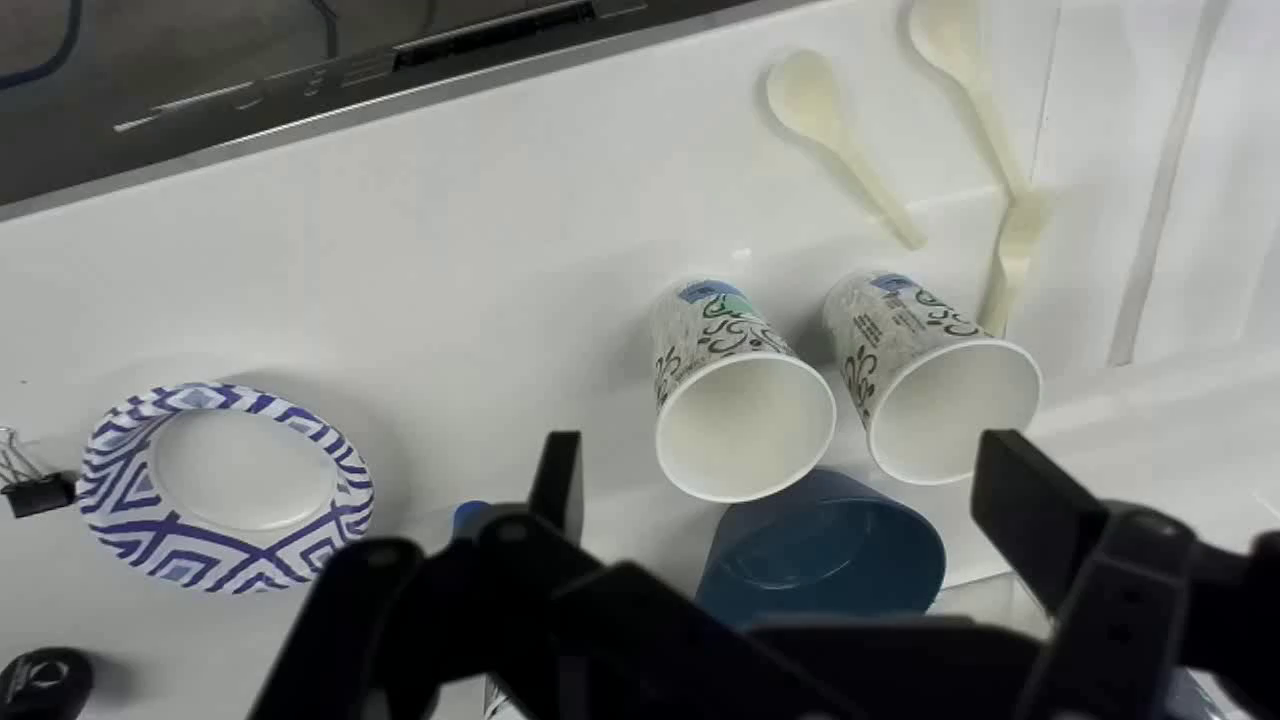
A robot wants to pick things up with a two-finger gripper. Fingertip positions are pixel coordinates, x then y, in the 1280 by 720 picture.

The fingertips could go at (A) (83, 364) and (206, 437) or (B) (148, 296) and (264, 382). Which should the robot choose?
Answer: A

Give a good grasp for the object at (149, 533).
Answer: [[246, 463], [384, 509]]

